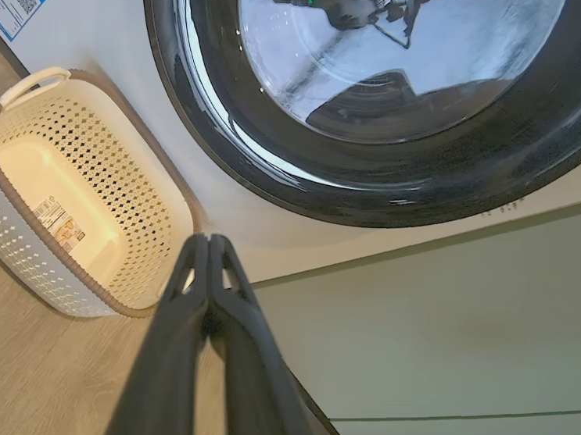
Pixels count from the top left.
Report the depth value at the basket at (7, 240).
0.366 m

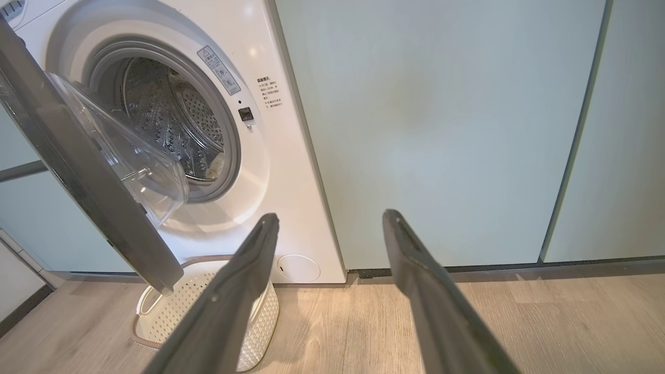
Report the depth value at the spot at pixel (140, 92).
0.543 m

